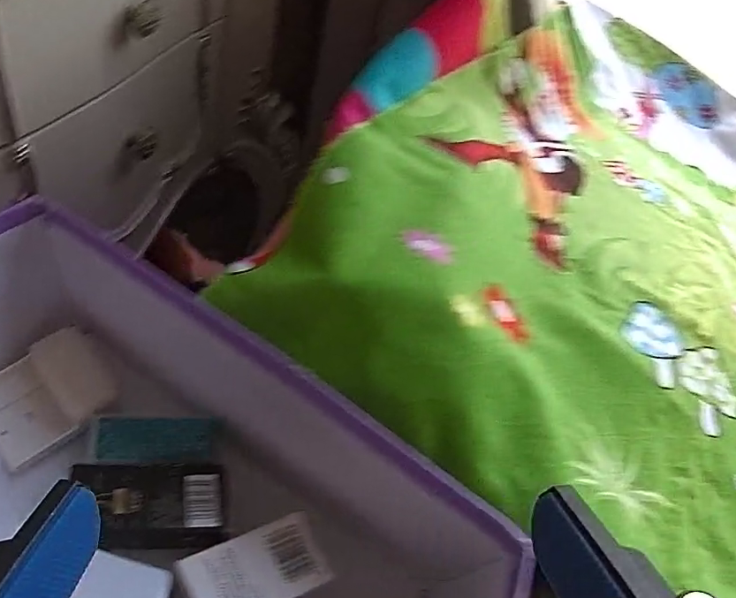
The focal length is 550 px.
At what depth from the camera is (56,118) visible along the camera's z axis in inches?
12.02

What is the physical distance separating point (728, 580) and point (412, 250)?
23.8 cm

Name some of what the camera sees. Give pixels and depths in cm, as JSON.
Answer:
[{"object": "purple box", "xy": [235, 330], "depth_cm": 22.6}, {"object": "green cartoon blanket", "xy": [500, 357], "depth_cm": 23.5}, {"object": "cream dresser", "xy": [58, 30], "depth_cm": 26.4}]

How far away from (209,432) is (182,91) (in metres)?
0.305

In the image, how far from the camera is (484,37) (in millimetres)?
354

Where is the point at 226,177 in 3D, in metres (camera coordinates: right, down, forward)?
(-0.164, -0.144, 0.616)

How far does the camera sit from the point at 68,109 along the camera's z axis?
309 mm

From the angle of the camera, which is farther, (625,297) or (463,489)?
(625,297)

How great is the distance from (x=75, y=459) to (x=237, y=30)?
0.396 m

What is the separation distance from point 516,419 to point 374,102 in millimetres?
185

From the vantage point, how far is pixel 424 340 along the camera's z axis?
226 mm

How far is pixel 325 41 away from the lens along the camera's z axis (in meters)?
0.512

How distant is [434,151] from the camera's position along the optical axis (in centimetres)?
30.2

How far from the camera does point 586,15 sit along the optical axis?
56.2 cm

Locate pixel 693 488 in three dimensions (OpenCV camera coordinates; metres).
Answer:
(0.174, 0.095, 0.238)

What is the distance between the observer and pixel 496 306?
0.848 ft

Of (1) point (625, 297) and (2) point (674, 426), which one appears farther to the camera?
(1) point (625, 297)

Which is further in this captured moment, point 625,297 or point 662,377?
point 625,297
